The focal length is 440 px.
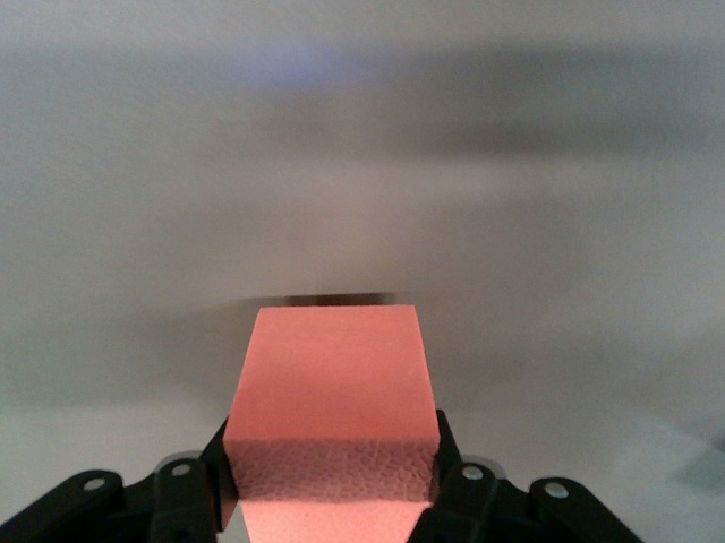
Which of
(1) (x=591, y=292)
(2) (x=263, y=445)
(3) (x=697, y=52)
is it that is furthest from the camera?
(1) (x=591, y=292)

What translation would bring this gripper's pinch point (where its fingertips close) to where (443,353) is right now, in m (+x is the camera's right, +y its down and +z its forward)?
(0.045, -0.027, 0.034)

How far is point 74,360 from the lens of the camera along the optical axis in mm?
186

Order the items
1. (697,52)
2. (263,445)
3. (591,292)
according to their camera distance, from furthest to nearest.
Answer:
(591,292) → (697,52) → (263,445)

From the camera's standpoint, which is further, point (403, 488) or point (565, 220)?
point (565, 220)

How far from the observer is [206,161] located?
0.475 ft

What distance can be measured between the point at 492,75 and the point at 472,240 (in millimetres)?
58

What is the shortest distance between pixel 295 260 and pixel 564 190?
0.339 feet

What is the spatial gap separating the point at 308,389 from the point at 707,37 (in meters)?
0.164

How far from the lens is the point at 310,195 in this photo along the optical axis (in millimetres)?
153

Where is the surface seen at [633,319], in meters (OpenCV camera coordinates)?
(0.121, 0.020, 0.197)

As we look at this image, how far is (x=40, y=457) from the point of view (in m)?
0.217

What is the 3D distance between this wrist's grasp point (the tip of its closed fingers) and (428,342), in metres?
0.058

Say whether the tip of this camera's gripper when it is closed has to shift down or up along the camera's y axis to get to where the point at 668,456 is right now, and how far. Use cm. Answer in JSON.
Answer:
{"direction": "down", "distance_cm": 4.4}

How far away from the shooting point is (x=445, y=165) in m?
0.151

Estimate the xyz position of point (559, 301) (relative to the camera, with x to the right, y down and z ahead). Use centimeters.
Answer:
(8.3, 1.1, 18.8)

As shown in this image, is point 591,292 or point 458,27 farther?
point 591,292

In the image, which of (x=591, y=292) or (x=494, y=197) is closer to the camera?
(x=494, y=197)

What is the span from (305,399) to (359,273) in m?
0.061

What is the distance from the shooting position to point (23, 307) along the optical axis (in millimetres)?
170

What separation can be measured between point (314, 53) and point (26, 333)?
15.8cm

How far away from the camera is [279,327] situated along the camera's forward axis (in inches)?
5.95

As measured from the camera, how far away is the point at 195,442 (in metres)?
0.219

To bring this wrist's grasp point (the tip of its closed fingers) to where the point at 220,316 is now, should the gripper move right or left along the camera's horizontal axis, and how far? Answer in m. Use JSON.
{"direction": "left", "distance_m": 0.049}

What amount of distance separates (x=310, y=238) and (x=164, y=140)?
0.058 metres

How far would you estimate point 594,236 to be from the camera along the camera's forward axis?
172 mm

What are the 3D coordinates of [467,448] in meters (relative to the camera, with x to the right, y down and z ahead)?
(0.055, 0.094, 0.238)
